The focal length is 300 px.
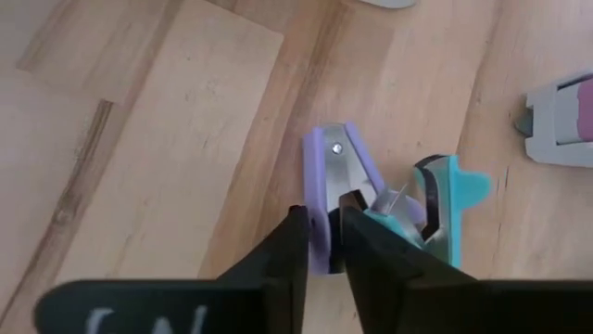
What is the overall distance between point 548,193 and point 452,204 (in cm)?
8.1

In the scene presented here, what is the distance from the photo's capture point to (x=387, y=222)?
10.0 cm

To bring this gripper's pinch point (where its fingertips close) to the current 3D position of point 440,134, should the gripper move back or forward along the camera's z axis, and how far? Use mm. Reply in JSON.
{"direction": "forward", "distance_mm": 29}

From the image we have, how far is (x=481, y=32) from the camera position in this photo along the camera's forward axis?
0.487 ft

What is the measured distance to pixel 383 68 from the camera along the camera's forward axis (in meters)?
0.134

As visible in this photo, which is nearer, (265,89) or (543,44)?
(265,89)

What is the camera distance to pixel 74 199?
10.3cm

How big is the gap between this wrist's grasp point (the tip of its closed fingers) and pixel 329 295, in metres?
0.034

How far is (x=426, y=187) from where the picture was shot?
4.58 inches

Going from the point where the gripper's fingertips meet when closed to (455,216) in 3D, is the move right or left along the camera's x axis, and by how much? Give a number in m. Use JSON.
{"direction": "right", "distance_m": 0.049}

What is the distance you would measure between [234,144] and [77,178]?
0.183ft

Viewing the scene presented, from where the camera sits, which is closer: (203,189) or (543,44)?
(203,189)

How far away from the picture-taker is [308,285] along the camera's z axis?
0.120 m

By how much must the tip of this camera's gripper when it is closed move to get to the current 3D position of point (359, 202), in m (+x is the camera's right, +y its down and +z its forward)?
(0.012, -0.007, 0.001)

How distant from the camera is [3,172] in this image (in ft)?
0.326

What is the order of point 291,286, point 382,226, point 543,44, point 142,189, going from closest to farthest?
point 291,286 → point 382,226 → point 142,189 → point 543,44

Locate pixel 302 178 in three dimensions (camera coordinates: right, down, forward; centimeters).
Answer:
(0.1, 0.3, 12.2)

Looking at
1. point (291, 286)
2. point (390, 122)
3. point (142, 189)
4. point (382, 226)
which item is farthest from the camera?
point (390, 122)

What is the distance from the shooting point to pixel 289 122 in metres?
0.123

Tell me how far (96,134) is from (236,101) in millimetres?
51

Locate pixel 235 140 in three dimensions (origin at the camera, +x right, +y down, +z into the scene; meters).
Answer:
(-0.025, -0.011, 0.117)

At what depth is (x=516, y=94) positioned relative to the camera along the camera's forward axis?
0.495ft

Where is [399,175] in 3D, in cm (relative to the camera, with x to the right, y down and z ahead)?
(4.5, 0.3, 13.3)

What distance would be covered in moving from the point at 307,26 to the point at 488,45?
94 mm

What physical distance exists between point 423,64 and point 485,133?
45 mm

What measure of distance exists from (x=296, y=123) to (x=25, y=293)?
0.110 m

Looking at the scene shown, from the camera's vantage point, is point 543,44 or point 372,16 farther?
point 543,44
